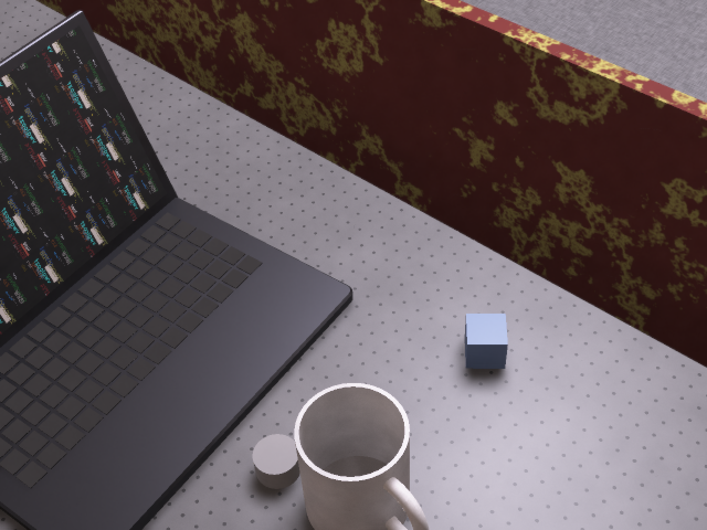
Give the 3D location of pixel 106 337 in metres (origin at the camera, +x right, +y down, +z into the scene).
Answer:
(-0.200, 0.058, 0.813)

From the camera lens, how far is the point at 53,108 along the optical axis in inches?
32.04

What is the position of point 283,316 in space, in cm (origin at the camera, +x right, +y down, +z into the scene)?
(-5.7, 4.2, 82.1)

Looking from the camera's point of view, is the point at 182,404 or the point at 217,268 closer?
the point at 182,404

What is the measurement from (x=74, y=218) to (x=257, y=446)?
0.264m

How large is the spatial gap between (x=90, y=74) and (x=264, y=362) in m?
0.281

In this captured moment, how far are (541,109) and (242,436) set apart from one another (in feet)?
1.355

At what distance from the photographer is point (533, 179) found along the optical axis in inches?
39.20

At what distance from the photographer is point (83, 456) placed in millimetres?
739

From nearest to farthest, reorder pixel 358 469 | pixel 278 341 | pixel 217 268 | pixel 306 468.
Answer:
pixel 306 468
pixel 358 469
pixel 278 341
pixel 217 268

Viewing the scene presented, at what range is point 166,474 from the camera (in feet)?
2.383

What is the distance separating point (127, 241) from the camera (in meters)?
0.887

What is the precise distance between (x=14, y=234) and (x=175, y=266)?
0.134 m

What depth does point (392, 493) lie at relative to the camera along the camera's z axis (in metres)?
0.634

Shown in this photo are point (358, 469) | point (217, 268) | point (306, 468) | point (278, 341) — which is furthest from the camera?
point (217, 268)

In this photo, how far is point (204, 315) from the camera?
0.824 metres

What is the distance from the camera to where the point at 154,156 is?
896mm

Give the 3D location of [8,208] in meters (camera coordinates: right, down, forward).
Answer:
(-0.274, -0.045, 0.798)

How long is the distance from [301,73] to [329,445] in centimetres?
55.7

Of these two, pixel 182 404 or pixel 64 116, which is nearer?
pixel 182 404

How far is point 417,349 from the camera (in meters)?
0.807

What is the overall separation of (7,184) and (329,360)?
0.290 meters
